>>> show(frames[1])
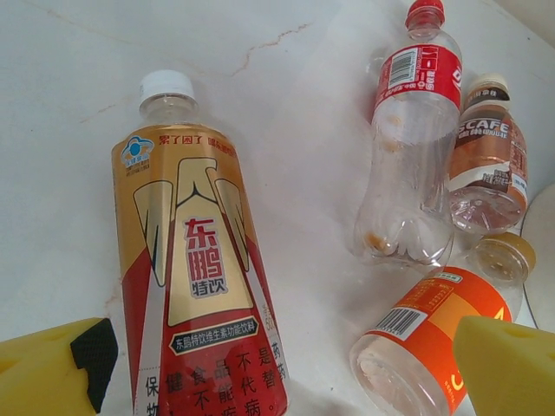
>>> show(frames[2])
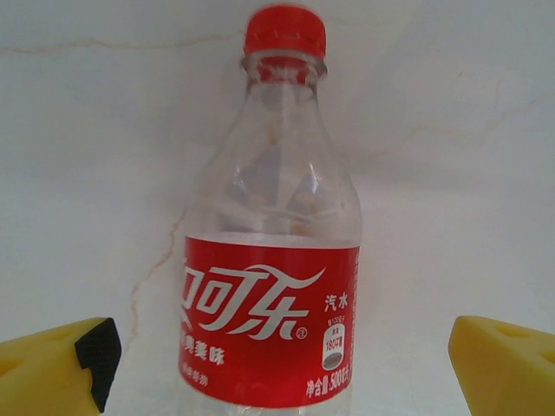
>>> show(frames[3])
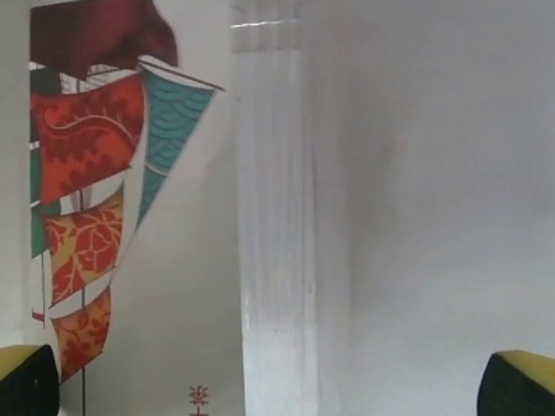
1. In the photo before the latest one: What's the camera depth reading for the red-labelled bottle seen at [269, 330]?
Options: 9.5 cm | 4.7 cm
9.5 cm
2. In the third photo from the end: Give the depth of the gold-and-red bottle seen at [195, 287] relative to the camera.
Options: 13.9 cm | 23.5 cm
13.9 cm
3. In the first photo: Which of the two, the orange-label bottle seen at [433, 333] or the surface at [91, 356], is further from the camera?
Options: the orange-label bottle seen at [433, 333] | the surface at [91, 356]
the orange-label bottle seen at [433, 333]
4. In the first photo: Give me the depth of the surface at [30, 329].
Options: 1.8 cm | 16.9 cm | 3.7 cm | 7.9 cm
16.9 cm
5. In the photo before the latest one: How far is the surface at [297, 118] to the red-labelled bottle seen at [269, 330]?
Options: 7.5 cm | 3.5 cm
7.5 cm
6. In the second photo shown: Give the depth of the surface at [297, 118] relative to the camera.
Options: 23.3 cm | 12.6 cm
12.6 cm
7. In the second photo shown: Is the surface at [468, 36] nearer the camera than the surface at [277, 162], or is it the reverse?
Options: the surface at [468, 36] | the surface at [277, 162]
the surface at [277, 162]
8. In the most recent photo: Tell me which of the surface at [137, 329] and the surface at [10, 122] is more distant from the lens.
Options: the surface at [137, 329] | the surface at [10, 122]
the surface at [10, 122]
